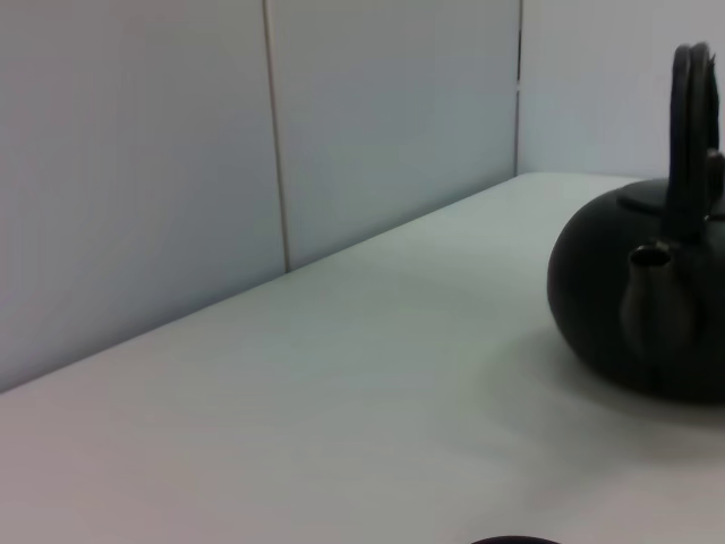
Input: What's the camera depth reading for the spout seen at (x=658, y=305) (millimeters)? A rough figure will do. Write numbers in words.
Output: two hundred sixty millimetres
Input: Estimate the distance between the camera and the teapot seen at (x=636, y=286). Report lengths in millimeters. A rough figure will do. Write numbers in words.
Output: two hundred fifty-six millimetres
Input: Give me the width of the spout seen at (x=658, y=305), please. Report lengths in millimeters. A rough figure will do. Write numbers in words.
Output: thirty millimetres
